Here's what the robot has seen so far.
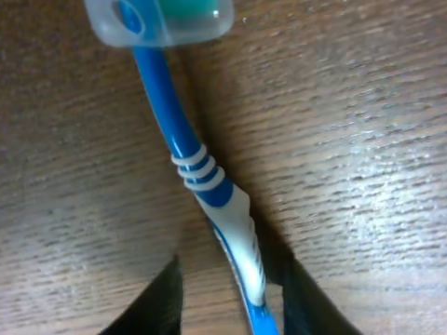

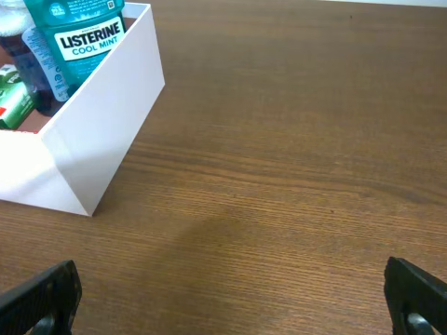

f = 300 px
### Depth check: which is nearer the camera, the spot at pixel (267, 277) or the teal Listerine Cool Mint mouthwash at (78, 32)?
spot at pixel (267, 277)

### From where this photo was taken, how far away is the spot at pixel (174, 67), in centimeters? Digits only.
39.8

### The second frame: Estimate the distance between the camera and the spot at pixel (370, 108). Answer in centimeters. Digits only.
33.8

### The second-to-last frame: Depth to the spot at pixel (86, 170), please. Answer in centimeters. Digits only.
8.1

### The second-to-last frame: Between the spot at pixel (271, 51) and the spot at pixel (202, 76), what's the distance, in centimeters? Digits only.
1.6

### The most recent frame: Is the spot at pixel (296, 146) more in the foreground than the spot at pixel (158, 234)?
No.

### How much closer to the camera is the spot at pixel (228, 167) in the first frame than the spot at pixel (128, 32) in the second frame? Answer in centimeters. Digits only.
18.5

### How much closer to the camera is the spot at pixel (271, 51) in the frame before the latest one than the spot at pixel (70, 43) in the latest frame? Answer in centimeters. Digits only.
19.1

